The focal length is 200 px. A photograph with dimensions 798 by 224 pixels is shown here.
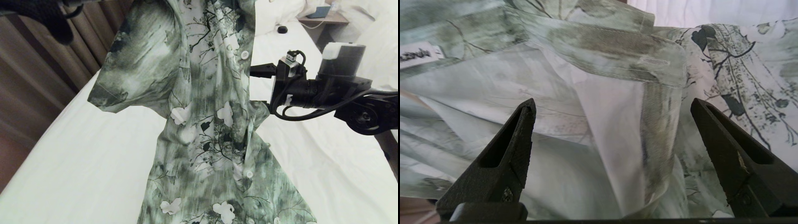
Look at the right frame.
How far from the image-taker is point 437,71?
175mm

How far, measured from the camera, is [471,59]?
0.175 metres

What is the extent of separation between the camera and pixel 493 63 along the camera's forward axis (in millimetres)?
174

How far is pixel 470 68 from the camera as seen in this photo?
0.175 metres

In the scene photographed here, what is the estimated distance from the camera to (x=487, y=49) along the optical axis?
0.174 meters

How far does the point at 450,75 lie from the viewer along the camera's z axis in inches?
6.85
